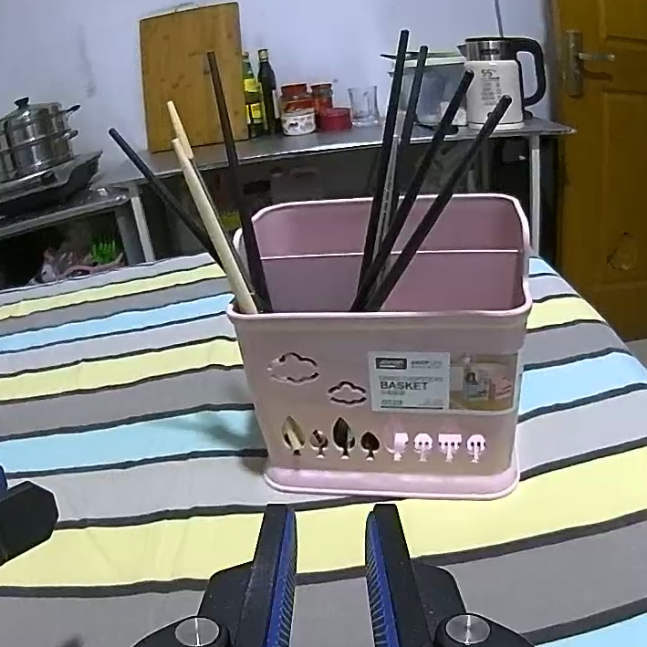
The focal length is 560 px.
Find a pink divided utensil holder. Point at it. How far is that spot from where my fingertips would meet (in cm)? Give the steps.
Where the fingertips would meet: pixel (328, 536), depth ≈ 12.9 cm
Pink divided utensil holder: pixel (398, 401), depth ≈ 27.7 cm
Forward = object depth − fingertip depth = 27.7 − 12.9 = 14.8 cm
Right of the fingertips ≈ 3.6 cm
Down from the fingertips ≈ -2.7 cm
Total distance = √(forward² + right² + down²) = √(14.8² + 3.6² + (-2.7)²) = 15.5 cm
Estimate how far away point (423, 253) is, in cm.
28.2
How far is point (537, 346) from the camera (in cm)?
41.4
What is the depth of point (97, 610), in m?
0.256
